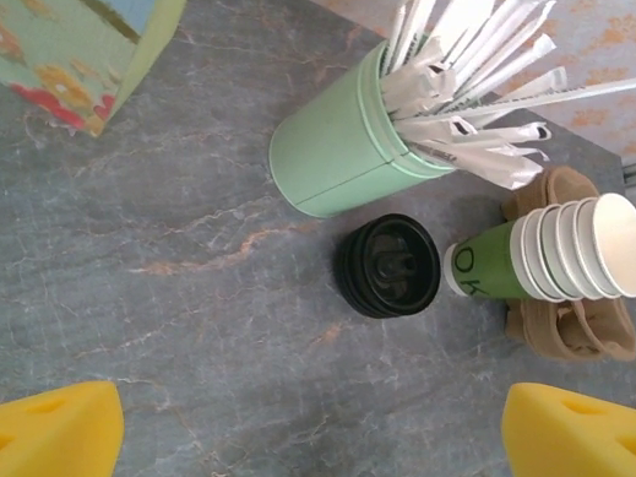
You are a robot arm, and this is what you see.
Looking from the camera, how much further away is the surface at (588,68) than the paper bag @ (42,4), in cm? about 35.1 cm
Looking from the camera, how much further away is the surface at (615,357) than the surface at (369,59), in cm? about 16.4 cm
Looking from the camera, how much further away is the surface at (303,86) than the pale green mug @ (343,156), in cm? about 11.9 cm
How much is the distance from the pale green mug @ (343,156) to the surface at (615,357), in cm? about 36.1 cm
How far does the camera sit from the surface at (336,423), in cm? about 43.0 cm
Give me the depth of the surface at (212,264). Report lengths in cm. about 39.5 cm
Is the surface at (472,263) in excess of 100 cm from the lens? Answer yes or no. no
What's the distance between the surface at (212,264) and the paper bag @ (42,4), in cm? about 21.6 cm
